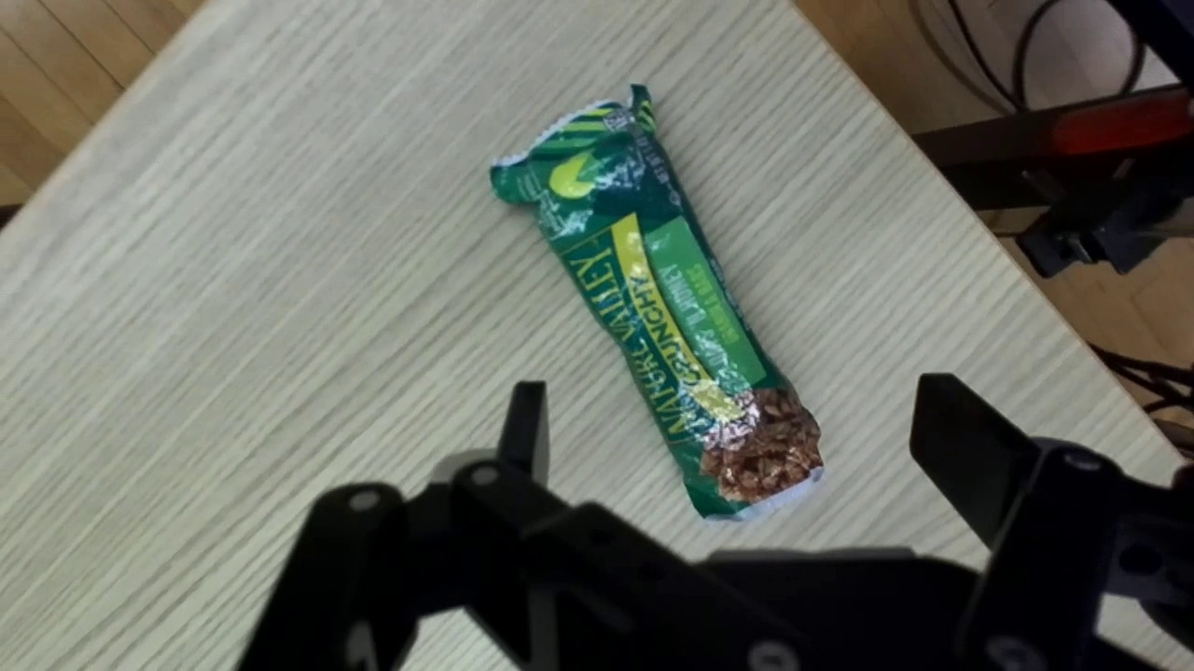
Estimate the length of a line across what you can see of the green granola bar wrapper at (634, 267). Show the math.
Physical span ≈ 13.1 cm
Edge pixels: (559, 119), (759, 510)
Span in the image = √((759 − 559)² + (510 − 119)²) = 439 px
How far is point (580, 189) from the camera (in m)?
0.185
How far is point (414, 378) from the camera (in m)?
0.215
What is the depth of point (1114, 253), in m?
0.259
